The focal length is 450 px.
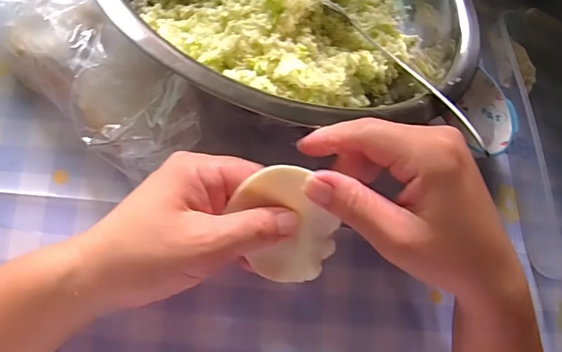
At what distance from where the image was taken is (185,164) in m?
0.225

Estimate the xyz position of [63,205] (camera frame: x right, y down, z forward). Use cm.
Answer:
(-14.1, 1.7, 26.7)

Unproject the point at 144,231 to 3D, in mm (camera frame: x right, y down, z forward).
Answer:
(-64, 26, 203)

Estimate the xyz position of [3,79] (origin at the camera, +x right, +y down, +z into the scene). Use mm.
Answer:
(-202, -81, 284)

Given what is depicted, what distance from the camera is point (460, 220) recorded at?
204 mm

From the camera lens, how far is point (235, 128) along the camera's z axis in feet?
0.985

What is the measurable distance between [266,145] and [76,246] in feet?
0.508

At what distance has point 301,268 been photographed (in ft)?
0.812

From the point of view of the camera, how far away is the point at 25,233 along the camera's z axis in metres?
0.253

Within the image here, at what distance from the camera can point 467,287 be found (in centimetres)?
21.6

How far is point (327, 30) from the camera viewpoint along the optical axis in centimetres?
35.2

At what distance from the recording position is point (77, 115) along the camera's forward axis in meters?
0.254

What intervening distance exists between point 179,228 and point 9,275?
9.1 cm

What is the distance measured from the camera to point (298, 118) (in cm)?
24.4
